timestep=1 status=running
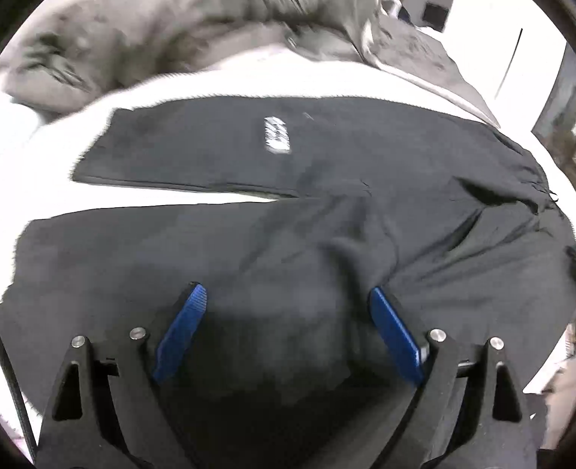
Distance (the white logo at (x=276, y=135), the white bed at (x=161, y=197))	13.5 centimeters
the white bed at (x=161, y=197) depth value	17.5 centimeters
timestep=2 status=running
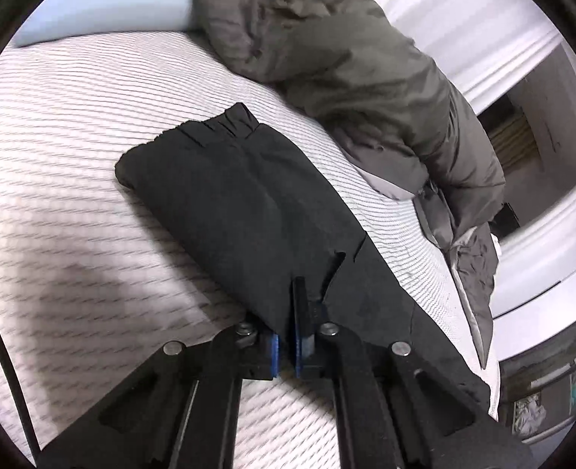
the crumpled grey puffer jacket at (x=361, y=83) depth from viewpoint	24.6 centimeters
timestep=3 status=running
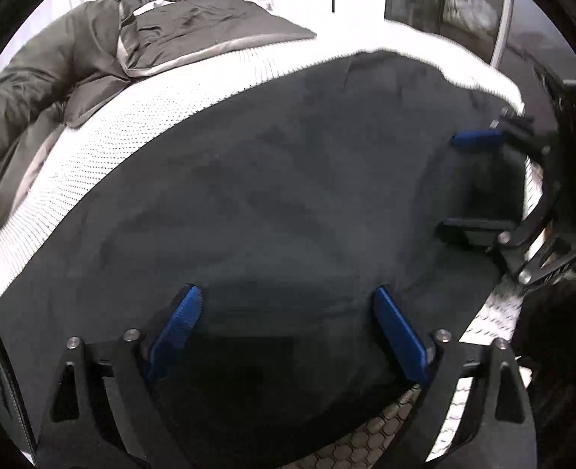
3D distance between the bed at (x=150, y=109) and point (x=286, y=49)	29.4 centimeters
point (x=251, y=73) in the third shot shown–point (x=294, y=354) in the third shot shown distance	37.5 centimeters
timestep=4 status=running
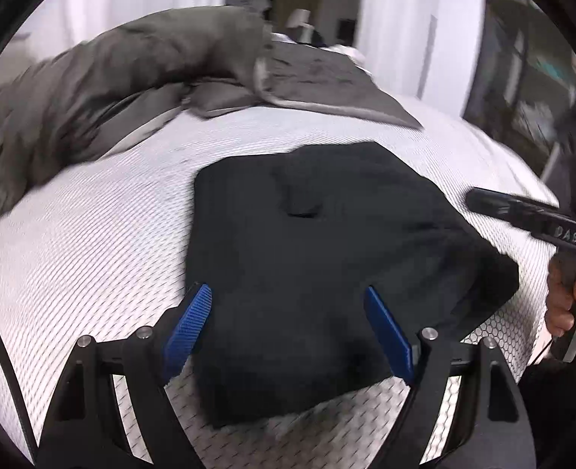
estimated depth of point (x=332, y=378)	10.8 centimeters
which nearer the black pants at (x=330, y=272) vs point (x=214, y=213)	The black pants at (x=330, y=272)
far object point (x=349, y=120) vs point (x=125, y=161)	Point (x=349, y=120)
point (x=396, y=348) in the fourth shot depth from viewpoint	7.2 centimeters
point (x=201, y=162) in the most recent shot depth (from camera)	31.0 centimeters
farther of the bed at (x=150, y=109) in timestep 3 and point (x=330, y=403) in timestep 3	The bed at (x=150, y=109) in timestep 3
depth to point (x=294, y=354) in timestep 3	10.8 centimeters
